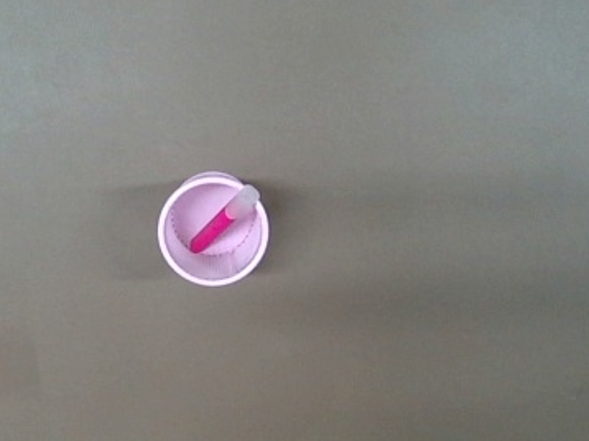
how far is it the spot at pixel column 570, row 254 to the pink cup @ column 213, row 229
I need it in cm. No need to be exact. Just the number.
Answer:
36
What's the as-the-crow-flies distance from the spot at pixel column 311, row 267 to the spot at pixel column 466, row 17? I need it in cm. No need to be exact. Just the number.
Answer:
27
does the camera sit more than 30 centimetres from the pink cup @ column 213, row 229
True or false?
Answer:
true
